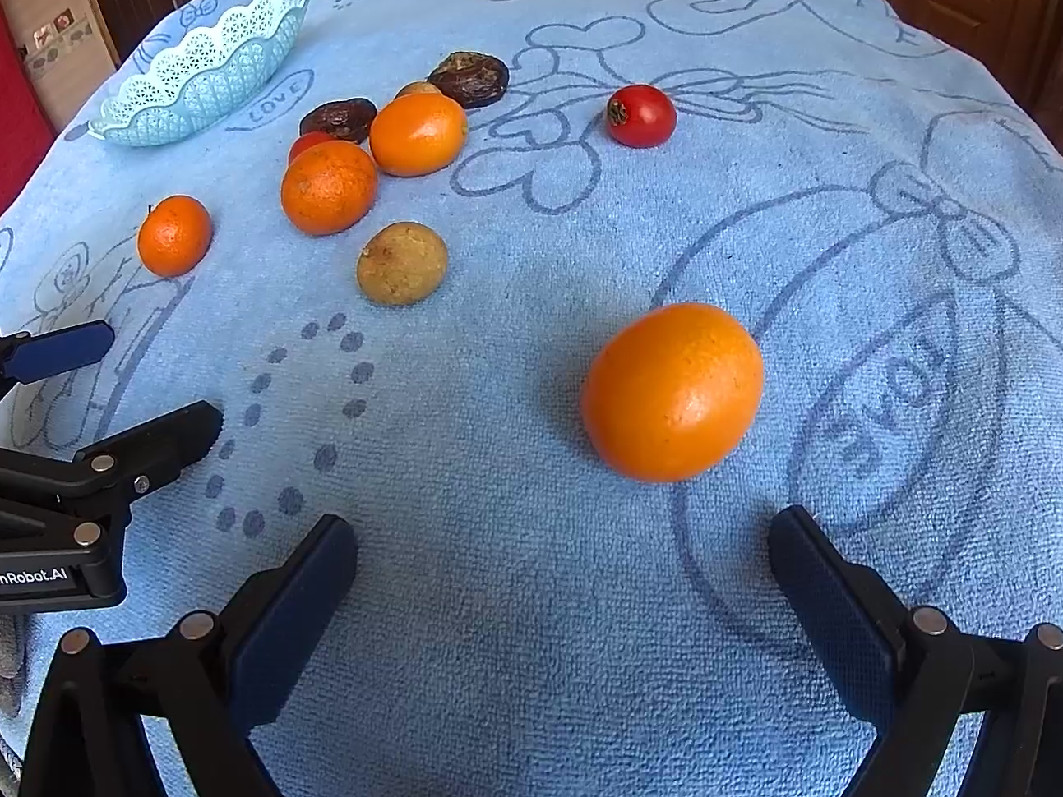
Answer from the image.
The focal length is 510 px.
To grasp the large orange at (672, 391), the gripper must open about 4.1 centimetres.
